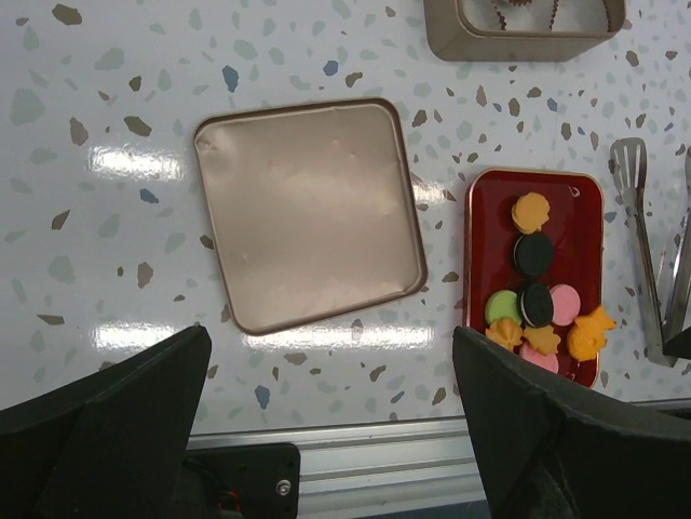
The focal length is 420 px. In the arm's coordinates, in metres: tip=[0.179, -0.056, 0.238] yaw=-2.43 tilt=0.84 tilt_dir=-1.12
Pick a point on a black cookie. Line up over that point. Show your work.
Black cookie: pixel (536, 305)
Spot straight below the gripper: (266, 282)
Gap right in the picture ≈ 0.268 m
Gap up in the picture ≈ -0.028 m
Picture right, in the arm's axes = (cos(yaw), sin(yaw)) = (cos(-2.43), sin(-2.43)) = (-0.757, -0.653)
Picture up, in the arm's axes = (-sin(yaw), cos(yaw)) = (0.653, -0.757)
Move = gap right × picture right + gap up × picture up = 0.268 × (-0.757, -0.653) + (-0.028) × (0.653, -0.757) = (-0.221, -0.154) m
Target = tip + move = (0.179, -0.056) + (-0.221, -0.154) = (-0.042, -0.210) m
Length of the move = √((-0.221)² + (-0.154)²) = 0.269 m
Lined up before the move (within 0.02 m)? 0.269 ≥ 0.02, so no
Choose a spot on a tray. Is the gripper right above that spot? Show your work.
Tray: pixel (317, 240)
Spot straight below the gripper: (266, 282)
Gap right in the picture ≈ 0.045 m
Gap up in the picture ≈ 0.037 m
Picture right, in the arm's axes = (cos(yaw), sin(yaw)) = (cos(-2.43), sin(-2.43)) = (-0.757, -0.653)
Picture up, in the arm's axes = (-sin(yaw), cos(yaw)) = (0.653, -0.757)
Move = gap right × picture right + gap up × picture up = 0.045 × (-0.757, -0.653) + 0.037 × (0.653, -0.757) = (-0.010, -0.057) m
Target = tip + move = (0.179, -0.056) + (-0.010, -0.057) = (0.169, -0.113) m
Length of the move = √((-0.010)² + (-0.057)²) = 0.058 m
Lined up (within 0.02 m)? 0.058 ≥ 0.02, so no
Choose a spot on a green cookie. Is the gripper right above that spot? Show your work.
Green cookie: pixel (502, 305)
Spot straight below the gripper: (266, 282)
Gap right in the picture ≈ 0.235 m
Gap up in the picture ≈ -0.027 m
Picture right, in the arm's axes = (cos(yaw), sin(yaw)) = (cos(-2.43), sin(-2.43)) = (-0.757, -0.653)
Picture up, in the arm's axes = (-sin(yaw), cos(yaw)) = (0.653, -0.757)
Move = gap right × picture right + gap up × picture up = 0.235 × (-0.757, -0.653) + (-0.027) × (0.653, -0.757) = (-0.196, -0.133) m
Target = tip + move = (0.179, -0.056) + (-0.196, -0.133) = (-0.017, -0.189) m
Length of the move = √((-0.196)² + (-0.133)²) = 0.237 m
Lined up (within 0.02 m)? 0.237 ≥ 0.02, so no
